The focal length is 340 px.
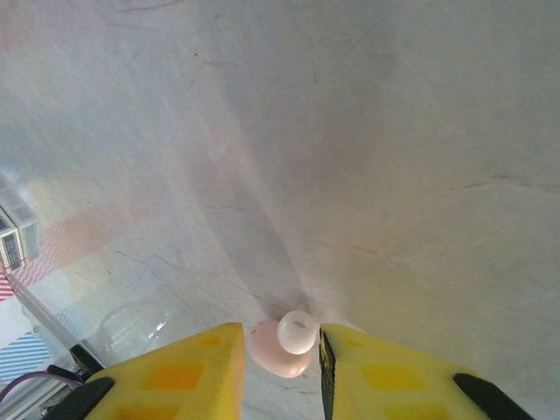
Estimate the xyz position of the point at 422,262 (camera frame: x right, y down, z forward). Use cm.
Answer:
(3.2, 1.1, 7.4)

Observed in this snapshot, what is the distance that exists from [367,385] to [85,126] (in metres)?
0.139

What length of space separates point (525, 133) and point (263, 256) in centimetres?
7.4

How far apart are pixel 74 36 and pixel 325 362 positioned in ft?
0.418

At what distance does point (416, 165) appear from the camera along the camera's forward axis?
65mm

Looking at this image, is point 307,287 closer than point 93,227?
Yes

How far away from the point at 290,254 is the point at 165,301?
101 millimetres

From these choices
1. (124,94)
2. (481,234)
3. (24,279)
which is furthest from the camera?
(24,279)

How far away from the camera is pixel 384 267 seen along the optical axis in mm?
81

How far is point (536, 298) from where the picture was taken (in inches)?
2.50

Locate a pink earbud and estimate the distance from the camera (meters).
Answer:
(272,351), 0.110 meters

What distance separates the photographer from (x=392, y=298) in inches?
3.32

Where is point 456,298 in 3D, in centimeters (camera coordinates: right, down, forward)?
(3.9, 1.9, 7.4)

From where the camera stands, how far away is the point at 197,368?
69 millimetres

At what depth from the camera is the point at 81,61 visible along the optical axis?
118 mm

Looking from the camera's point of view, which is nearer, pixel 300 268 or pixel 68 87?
pixel 300 268

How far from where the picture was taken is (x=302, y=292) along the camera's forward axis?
0.104 m

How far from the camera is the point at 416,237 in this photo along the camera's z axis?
73 mm
